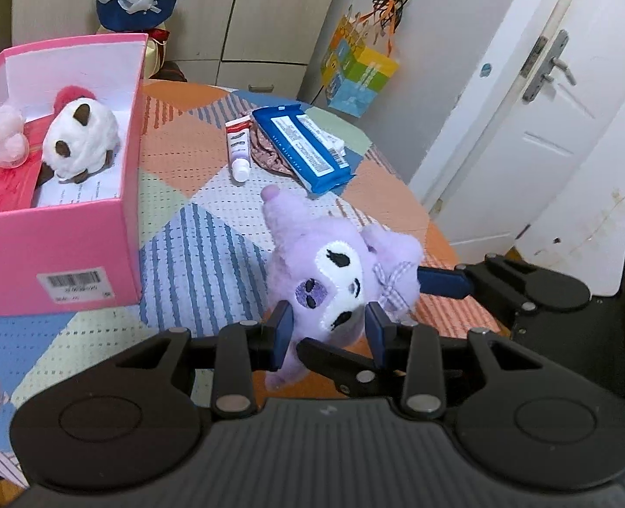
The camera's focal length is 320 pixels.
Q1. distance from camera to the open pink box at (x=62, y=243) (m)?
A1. 0.137

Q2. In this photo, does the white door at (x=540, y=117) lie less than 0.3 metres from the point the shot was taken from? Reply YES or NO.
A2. NO

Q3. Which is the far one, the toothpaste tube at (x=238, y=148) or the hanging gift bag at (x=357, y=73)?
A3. hanging gift bag

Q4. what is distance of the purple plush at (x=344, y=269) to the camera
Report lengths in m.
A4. 0.162

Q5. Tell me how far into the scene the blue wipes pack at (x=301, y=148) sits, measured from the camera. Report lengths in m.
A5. 0.344

